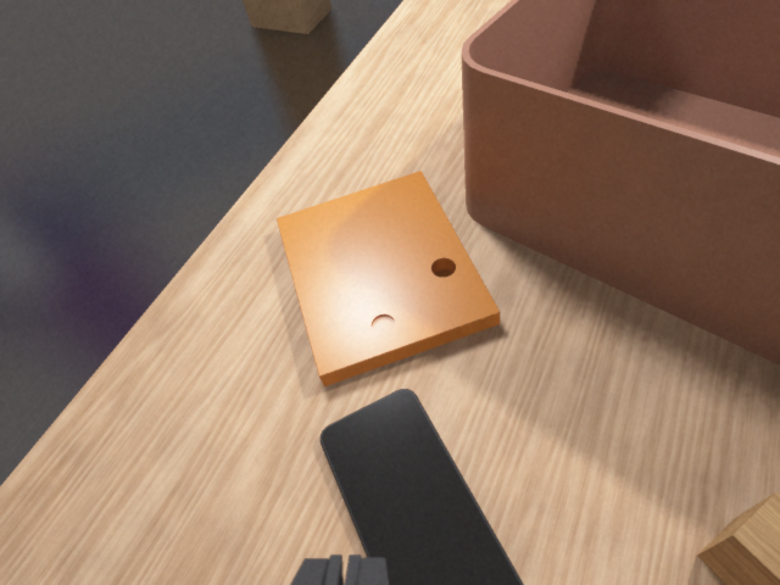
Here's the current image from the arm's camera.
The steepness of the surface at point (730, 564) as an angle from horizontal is 90°.
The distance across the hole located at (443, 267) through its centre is 0.02 m.
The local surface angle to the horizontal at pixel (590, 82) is 0°.
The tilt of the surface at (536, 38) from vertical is 0°.
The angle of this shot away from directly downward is 37°.
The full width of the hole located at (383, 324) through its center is 0.02 m.
